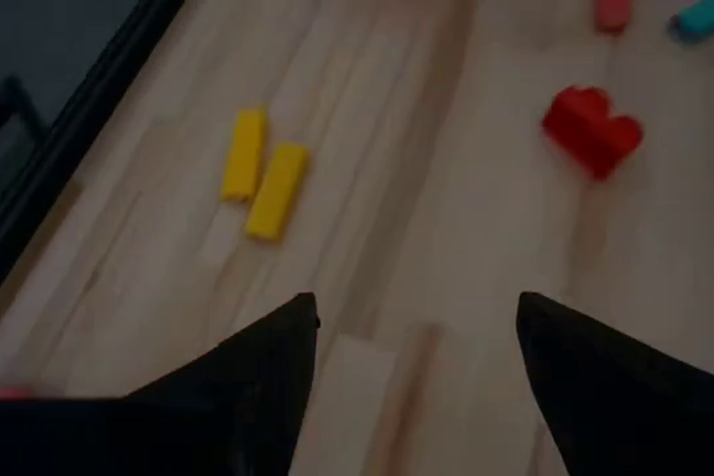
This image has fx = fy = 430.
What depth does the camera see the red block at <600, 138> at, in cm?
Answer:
28.9 centimetres
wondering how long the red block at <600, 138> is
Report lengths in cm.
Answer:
6.3 centimetres
